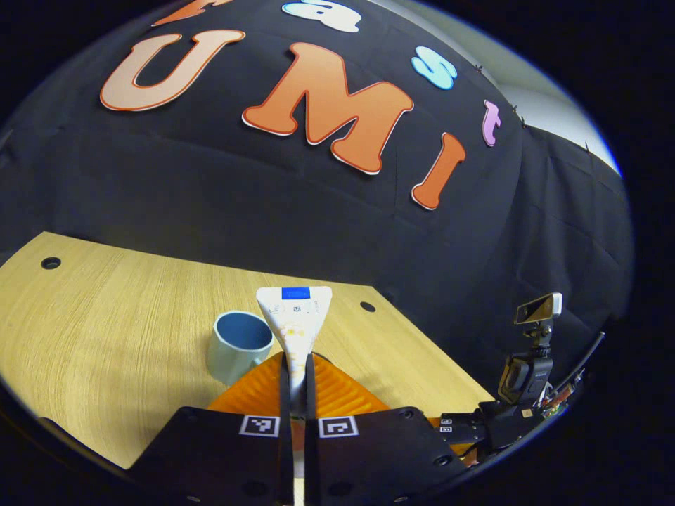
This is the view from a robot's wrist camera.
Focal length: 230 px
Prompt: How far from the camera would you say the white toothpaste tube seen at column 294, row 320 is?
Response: 132 millimetres, roughly.

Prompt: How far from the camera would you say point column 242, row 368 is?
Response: 232 millimetres, roughly.

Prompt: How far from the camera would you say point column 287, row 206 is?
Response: 525 millimetres, roughly.

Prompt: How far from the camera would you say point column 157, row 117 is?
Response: 270 millimetres, roughly.

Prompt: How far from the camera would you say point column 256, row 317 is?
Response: 289 millimetres, roughly.

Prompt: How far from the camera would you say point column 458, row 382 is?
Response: 451 millimetres, roughly.

